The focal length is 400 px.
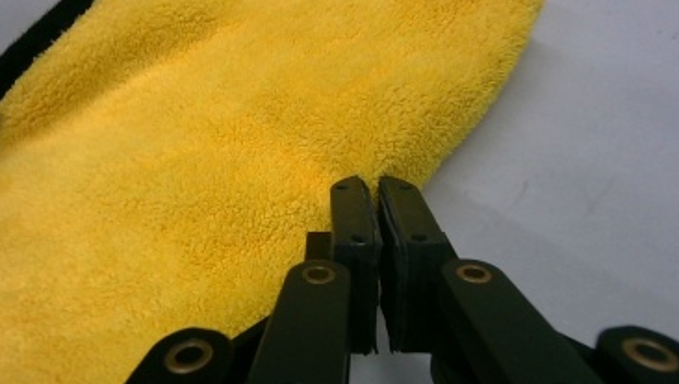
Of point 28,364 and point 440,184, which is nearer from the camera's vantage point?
point 28,364

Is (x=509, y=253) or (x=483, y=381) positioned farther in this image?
(x=509, y=253)

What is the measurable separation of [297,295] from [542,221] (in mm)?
86

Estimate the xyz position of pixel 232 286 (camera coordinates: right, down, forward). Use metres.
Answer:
(-0.024, 0.021, 0.092)

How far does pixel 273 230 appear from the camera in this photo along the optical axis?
0.097m

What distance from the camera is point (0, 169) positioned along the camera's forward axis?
4.78 inches

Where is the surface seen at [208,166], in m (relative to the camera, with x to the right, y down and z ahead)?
(-0.036, -0.007, 0.110)

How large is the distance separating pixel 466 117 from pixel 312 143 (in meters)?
0.042

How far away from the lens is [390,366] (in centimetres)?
10.5

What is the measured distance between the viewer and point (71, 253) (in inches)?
4.00

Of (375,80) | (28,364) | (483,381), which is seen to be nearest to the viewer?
(483,381)

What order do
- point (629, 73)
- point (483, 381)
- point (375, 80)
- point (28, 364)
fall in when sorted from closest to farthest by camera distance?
point (483, 381) → point (28, 364) → point (375, 80) → point (629, 73)

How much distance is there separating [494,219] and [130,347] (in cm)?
10.0

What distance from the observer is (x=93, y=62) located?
0.437 feet

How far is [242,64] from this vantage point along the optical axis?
13.2 cm

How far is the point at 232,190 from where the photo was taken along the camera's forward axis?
0.339ft

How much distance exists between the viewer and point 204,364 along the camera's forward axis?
5.3 centimetres

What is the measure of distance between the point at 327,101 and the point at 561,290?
8.2 centimetres

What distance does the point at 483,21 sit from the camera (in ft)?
0.375

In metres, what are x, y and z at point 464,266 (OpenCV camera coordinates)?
(0.021, 0.013, 0.069)

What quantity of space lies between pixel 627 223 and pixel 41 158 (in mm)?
176

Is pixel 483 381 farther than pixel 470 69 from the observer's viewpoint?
No

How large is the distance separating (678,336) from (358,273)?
8.7 cm
